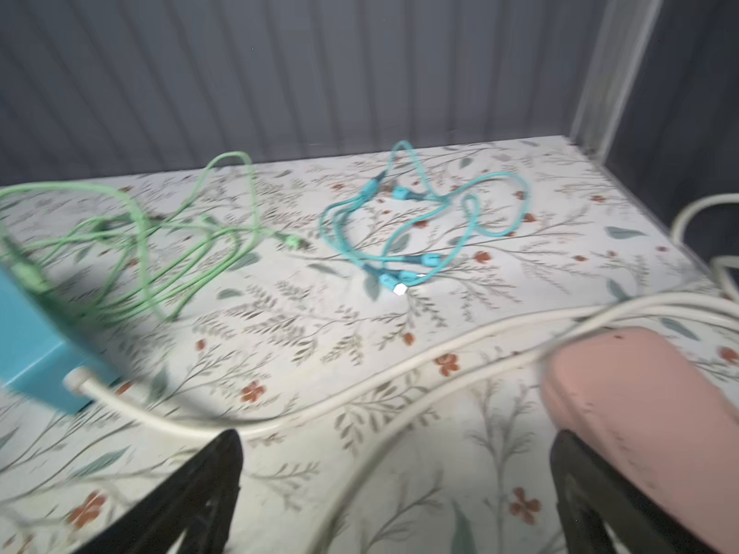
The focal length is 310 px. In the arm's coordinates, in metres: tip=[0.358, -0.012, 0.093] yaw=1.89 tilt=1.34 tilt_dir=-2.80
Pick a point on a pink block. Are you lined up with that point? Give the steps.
Pink block: pixel (665, 431)
Where the gripper would land, going straight down: (411, 527)
Gap right in the picture ~ 0.118 m
Gap up in the picture ~ 0.026 m
Picture right, in the arm's axes = (cos(yaw), sin(yaw)) = (cos(1.89), sin(1.89)) = (-0.314, 0.949)
Picture up, in the arm's axes = (-sin(yaw), cos(yaw)) = (-0.949, -0.314)
Move = gap right * picture right + gap up * picture up = 0.118 * (-0.314, 0.949) + 0.026 * (-0.949, -0.314) = (-0.062, 0.104) m
Target = tip + move = (0.358, -0.012) + (-0.062, 0.104) = (0.296, 0.092) m
Distance to move = sqrt((-0.062)**2 + 0.104**2) = 0.121 m
Lined up (within 0.02 m)? 0.121 >= 0.02, so no
